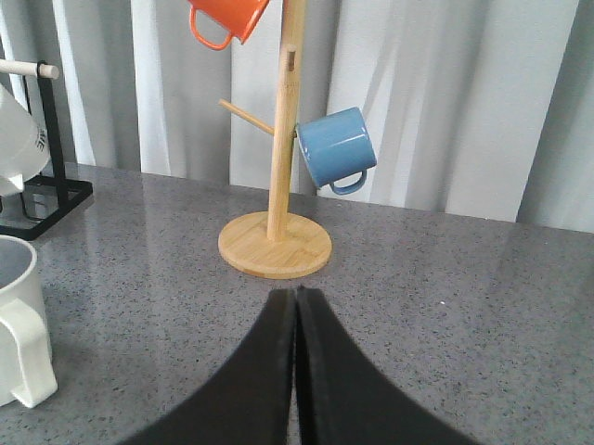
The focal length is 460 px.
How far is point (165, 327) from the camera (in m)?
0.406
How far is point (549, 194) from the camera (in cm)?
62.4
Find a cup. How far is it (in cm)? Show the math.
Pixel: (28, 379)
Edge pixels: (28, 244), (28, 407)
Size in pixels = 407 − 244 = 163 px
Physical size ≈ 11.2 cm
Depth = focal length × physical size ÷ size in pixels = 460 × 11.2 ÷ 163 = 31.6 cm
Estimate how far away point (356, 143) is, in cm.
45.8
